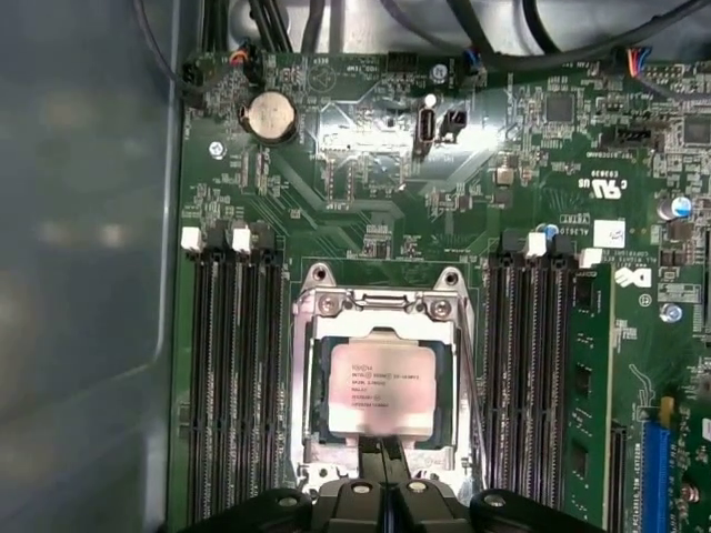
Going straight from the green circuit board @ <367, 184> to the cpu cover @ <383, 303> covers 51 mm.
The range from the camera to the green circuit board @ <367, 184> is 189 mm.
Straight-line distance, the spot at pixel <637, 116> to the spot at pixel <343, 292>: 146 mm.
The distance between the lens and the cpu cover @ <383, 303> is 182 mm.
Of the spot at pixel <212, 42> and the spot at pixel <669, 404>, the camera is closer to the spot at pixel <669, 404>.
